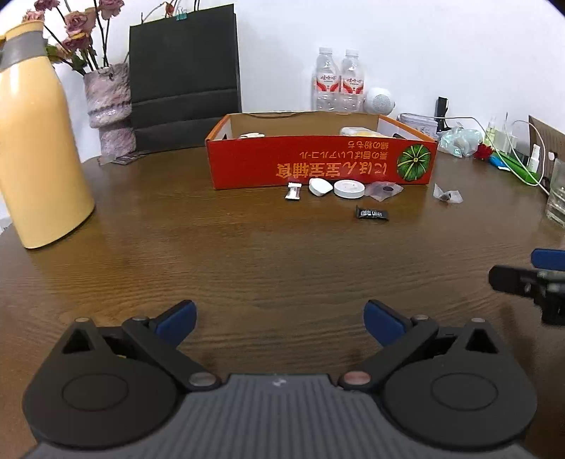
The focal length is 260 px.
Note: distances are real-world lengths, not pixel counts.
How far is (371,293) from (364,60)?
64.0 centimetres

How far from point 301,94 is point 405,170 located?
40.0 centimetres

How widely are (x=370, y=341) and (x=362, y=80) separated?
1.981 feet

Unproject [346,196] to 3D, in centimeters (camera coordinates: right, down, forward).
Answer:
(8.0, -4.8, 31.9)

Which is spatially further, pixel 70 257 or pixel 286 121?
pixel 286 121

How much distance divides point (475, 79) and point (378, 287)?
848 millimetres

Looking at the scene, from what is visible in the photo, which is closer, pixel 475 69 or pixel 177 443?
pixel 177 443

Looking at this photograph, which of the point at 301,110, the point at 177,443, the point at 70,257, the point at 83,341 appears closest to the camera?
the point at 177,443

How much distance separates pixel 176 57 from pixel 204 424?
61.7 cm

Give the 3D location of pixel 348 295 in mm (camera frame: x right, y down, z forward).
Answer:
(50, 46, 195)

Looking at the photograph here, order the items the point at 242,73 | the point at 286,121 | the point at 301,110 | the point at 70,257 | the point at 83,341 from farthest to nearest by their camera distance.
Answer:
the point at 301,110
the point at 242,73
the point at 286,121
the point at 70,257
the point at 83,341

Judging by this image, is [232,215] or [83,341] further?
[232,215]

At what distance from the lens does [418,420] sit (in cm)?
3.9

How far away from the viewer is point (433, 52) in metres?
0.528

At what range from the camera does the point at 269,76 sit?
579 mm

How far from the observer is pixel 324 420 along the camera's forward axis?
0.144 ft

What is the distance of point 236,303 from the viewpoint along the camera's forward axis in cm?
19.1

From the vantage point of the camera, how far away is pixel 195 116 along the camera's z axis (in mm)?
514

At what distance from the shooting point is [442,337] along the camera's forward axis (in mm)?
76

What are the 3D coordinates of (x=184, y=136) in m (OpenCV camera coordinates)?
(-0.220, -0.223, 0.534)

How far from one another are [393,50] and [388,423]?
30.88 inches

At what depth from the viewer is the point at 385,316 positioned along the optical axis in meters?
0.111

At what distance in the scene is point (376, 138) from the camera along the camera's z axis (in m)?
0.315
